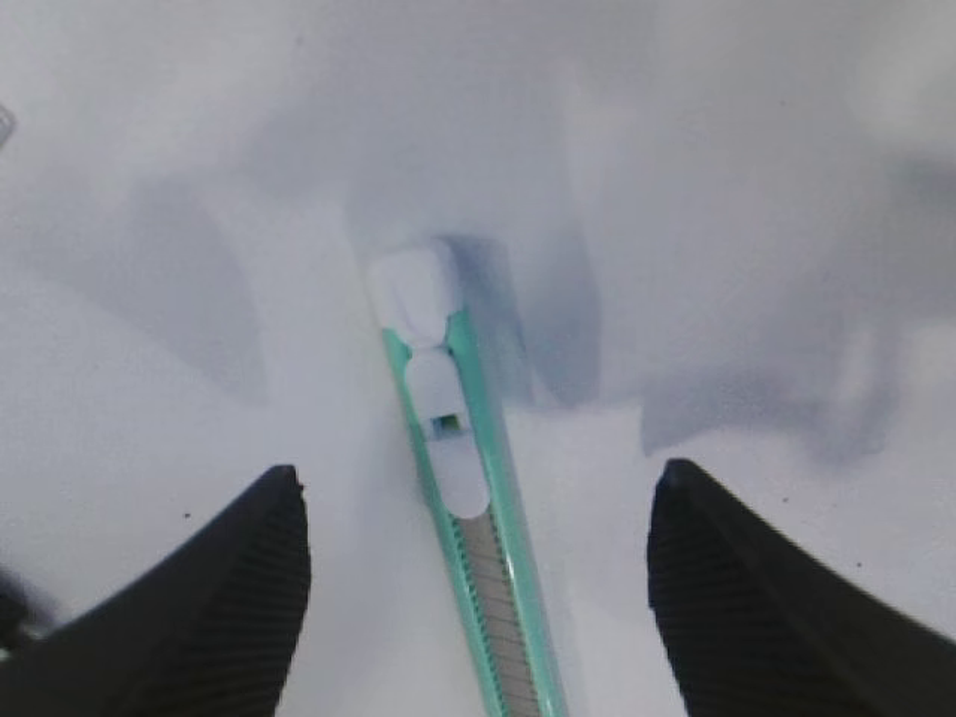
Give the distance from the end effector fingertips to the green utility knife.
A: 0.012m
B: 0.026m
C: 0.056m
A
